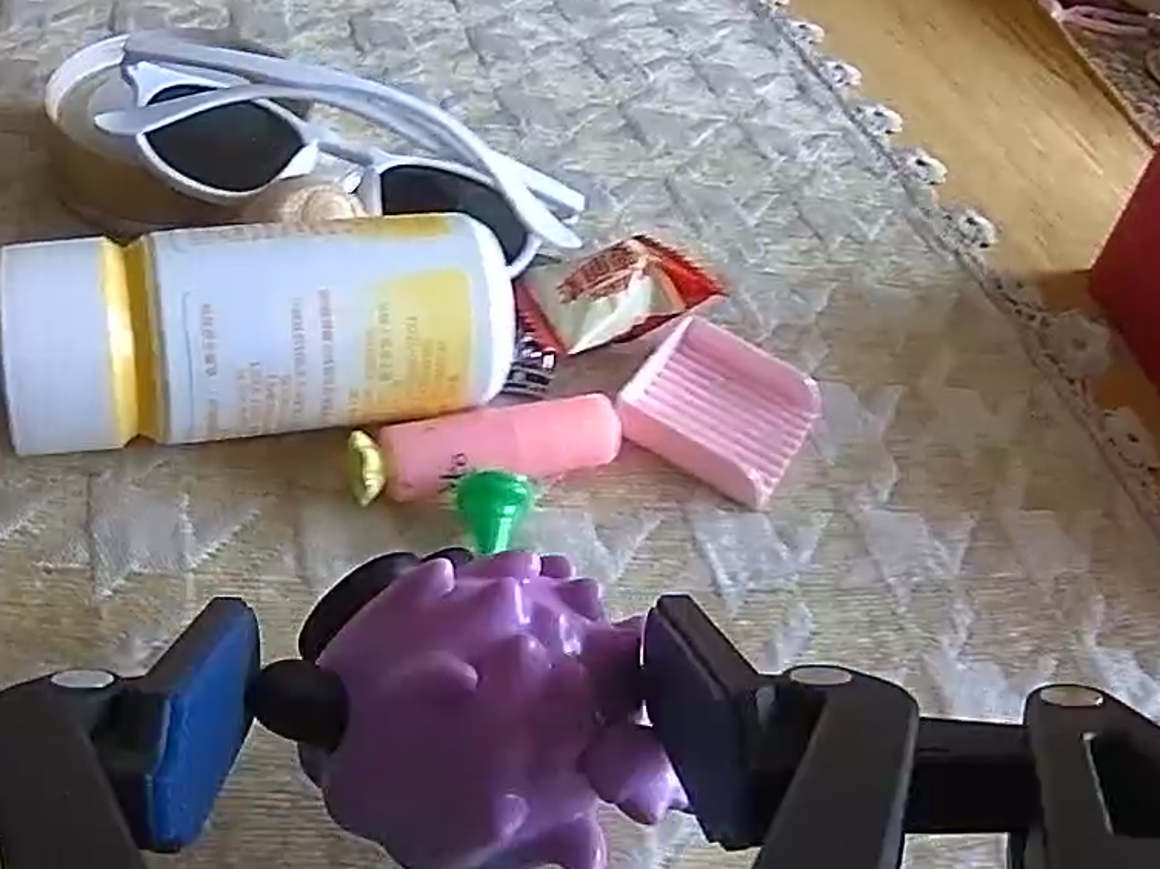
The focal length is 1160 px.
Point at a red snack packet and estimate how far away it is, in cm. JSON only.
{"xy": [619, 292], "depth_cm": 28.6}
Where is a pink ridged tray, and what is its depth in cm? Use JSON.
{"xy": [719, 408], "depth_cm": 28.3}
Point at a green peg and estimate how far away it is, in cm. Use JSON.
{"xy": [496, 508], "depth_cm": 23.8}
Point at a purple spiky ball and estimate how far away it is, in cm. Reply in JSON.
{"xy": [480, 739], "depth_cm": 13.3}
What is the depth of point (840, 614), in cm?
24.3
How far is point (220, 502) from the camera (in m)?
0.24
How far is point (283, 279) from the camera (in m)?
0.23
